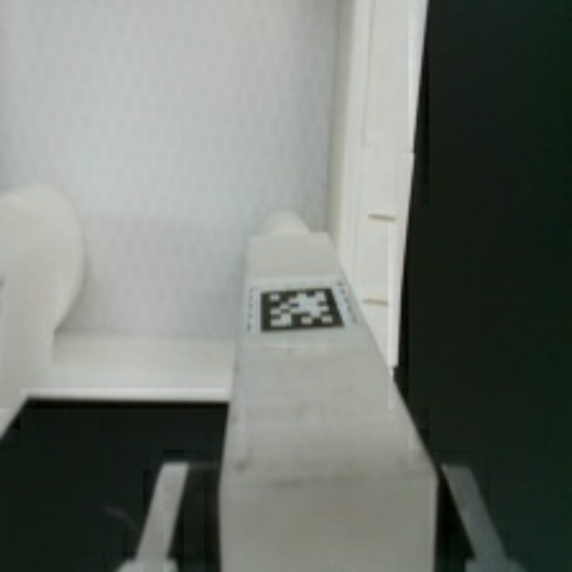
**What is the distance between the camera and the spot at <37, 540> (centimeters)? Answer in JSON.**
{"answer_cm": 19.4}

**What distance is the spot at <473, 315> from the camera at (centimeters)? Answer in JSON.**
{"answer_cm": 20.7}

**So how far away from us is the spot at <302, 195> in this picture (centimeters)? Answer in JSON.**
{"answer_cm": 18.6}

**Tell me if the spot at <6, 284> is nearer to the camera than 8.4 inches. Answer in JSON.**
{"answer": true}

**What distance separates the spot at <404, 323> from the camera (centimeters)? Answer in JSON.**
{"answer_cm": 20.3}

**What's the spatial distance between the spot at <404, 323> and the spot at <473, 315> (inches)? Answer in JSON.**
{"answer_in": 1.4}

